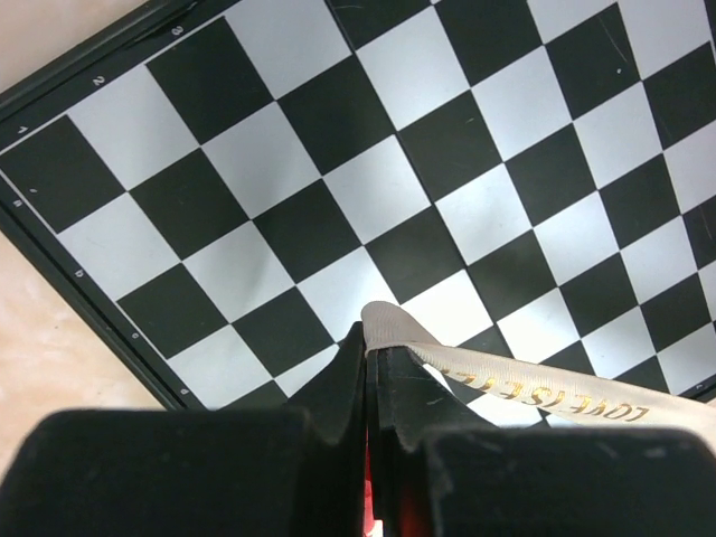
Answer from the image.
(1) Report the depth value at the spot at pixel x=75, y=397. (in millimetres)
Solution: 249 mm.
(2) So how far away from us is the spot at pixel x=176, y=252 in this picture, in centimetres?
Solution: 20.9 cm from the camera.
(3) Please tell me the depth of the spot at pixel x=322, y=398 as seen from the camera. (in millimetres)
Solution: Roughly 87 mm.
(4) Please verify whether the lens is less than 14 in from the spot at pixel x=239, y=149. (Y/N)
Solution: Y
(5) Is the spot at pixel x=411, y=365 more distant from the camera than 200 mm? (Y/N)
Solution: N
